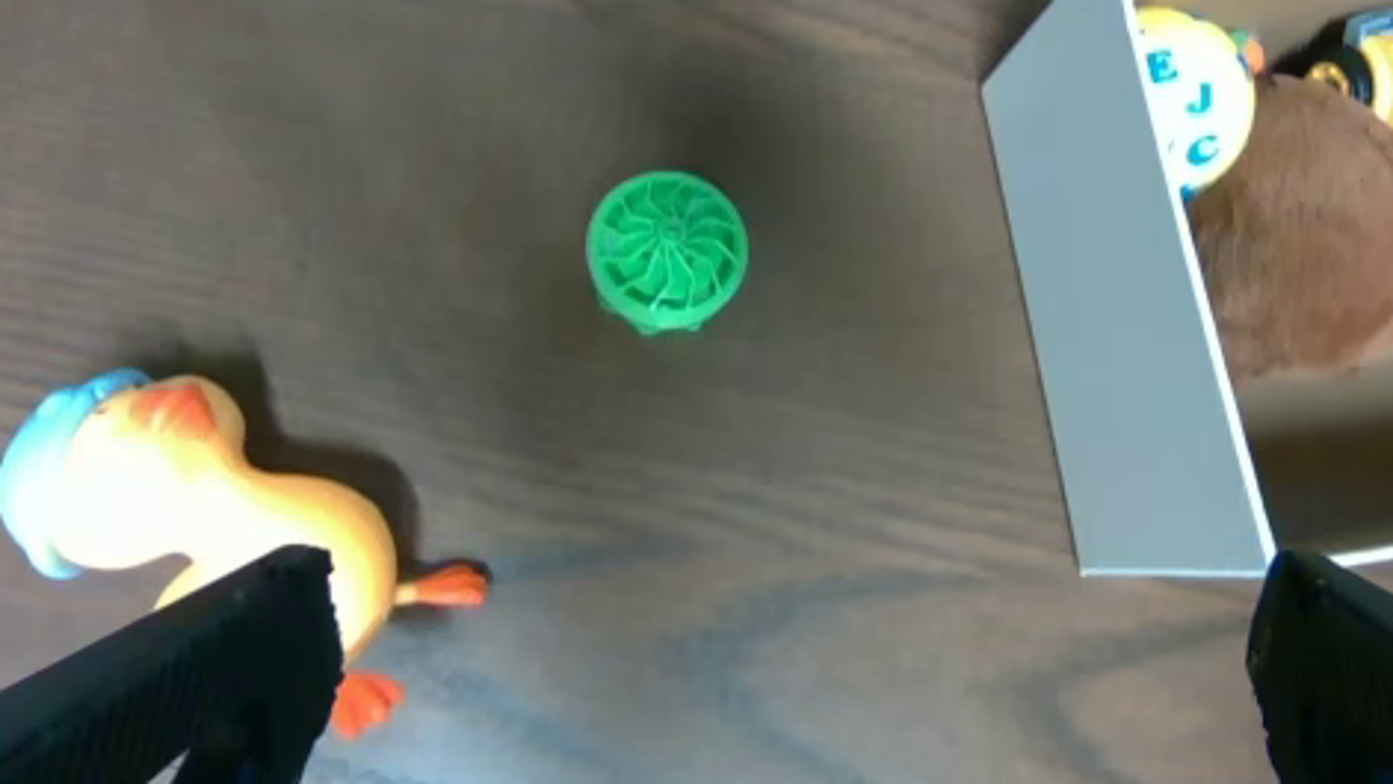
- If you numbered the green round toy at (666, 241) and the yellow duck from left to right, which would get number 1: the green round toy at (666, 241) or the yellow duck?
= the yellow duck
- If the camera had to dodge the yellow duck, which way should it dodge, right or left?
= right
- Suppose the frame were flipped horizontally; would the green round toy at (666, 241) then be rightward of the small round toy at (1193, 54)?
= yes
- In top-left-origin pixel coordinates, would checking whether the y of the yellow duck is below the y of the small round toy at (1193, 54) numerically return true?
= no
